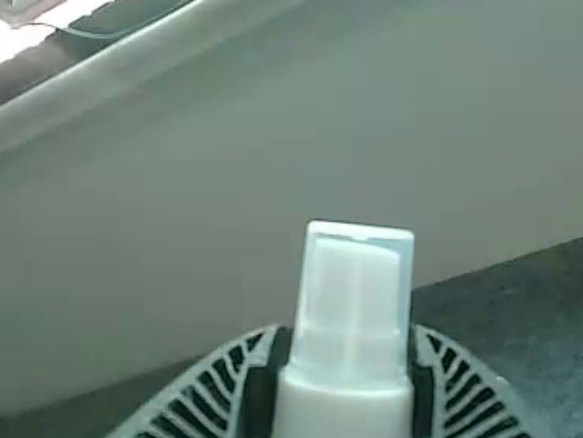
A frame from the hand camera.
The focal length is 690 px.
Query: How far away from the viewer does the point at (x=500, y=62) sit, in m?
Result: 0.426
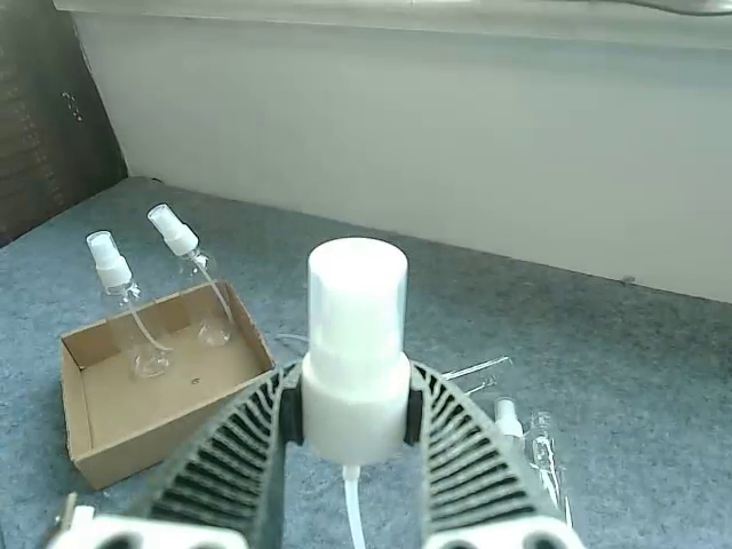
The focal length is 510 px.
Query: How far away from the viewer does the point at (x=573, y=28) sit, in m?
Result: 0.390
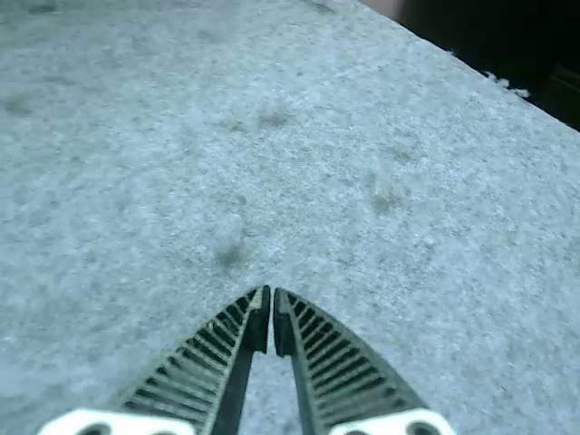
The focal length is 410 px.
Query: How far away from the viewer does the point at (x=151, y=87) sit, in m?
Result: 0.269
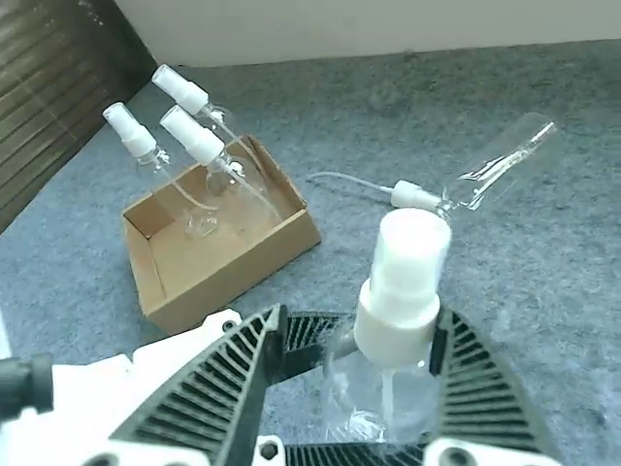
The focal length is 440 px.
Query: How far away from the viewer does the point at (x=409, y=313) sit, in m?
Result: 0.111
